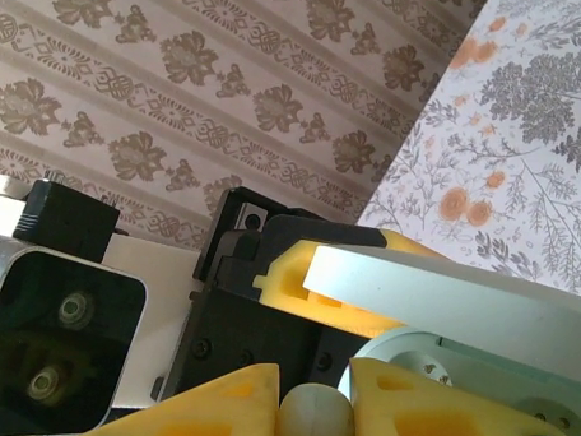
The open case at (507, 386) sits 8.8 centimetres from the camera.
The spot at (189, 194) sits 68.2 centimetres from the camera.
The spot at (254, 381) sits 8.3 centimetres from the camera.
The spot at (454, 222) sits 54.1 centimetres from the camera.
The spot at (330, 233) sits 13.3 centimetres from the camera.
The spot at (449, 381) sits 9.5 centimetres from the camera.
